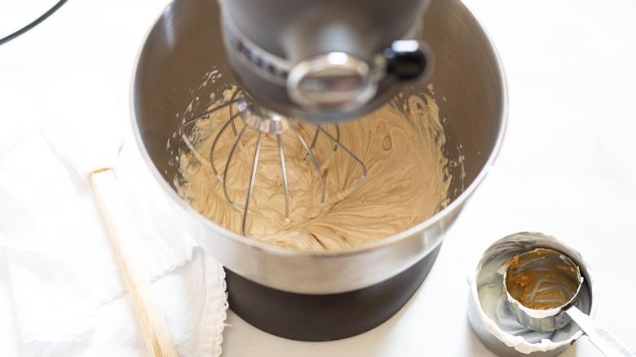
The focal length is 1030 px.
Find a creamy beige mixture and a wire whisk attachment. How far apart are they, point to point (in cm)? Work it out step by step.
Creamy beige mixture: pixel (344, 208), depth ≈ 68.5 cm
Wire whisk attachment: pixel (268, 141), depth ≈ 71.9 cm
Offset in the image plane ≈ 6.9 cm
Depth offset = 71.9 - 68.5 = 3.4 cm
Distance = √(offset in the image plane² + depth offset²) = √(6.9² + 3.4²) = 7.7 cm
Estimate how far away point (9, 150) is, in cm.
69.8
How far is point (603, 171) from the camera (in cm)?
70.8
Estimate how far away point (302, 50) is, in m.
0.473
